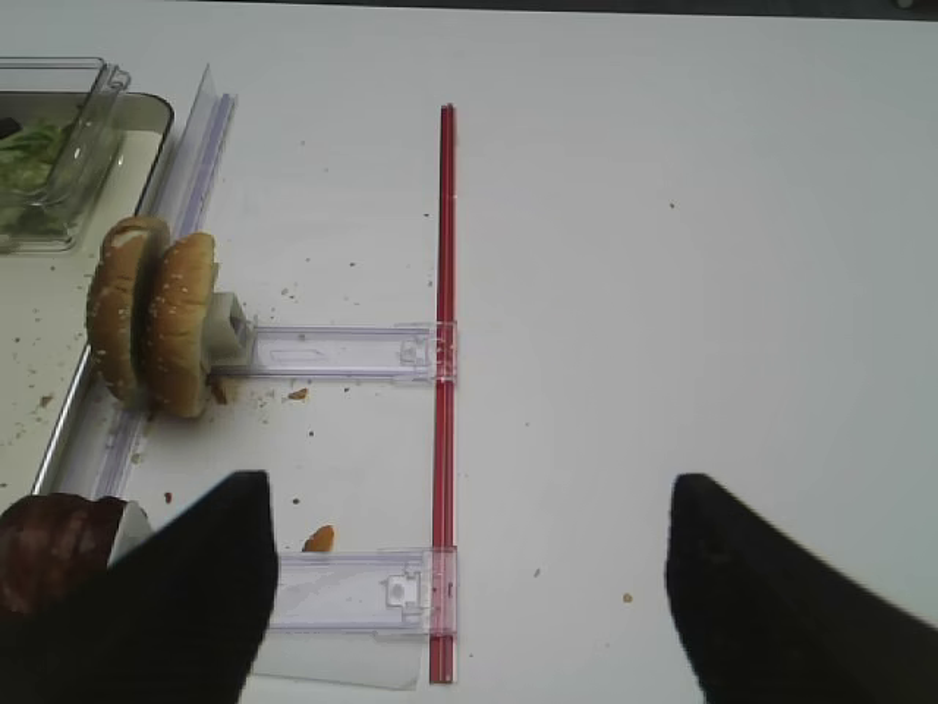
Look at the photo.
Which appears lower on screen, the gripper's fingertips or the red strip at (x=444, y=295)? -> The gripper's fingertips
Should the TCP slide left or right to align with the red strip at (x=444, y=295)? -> Left
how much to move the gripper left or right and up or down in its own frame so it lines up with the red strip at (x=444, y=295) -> Left by 14mm, down by 60mm
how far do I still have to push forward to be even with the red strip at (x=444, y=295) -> ~294mm
